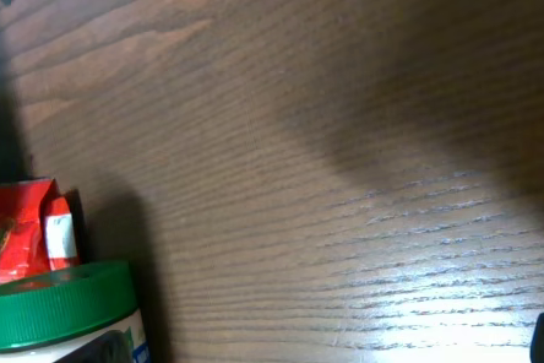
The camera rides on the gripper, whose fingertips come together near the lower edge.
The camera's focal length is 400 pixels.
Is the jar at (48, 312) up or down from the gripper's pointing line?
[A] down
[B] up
A
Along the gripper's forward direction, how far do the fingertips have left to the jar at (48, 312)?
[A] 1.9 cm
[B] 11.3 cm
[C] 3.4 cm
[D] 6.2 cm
D
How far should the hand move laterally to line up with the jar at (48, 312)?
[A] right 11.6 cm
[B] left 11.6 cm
B
